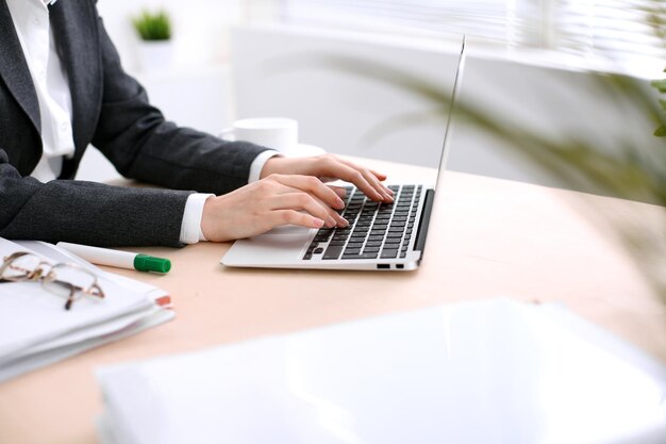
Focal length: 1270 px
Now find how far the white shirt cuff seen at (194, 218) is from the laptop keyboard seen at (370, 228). About 18.6 cm apart.
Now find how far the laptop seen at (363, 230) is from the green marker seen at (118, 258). About 25.4 cm apart.
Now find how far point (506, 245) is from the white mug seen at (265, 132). About 41.3 cm apart.
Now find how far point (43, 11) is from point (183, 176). About 26.3 cm apart.
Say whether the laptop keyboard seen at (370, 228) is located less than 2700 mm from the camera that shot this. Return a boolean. True
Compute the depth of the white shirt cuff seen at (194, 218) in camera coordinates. It's 133.8 cm away.
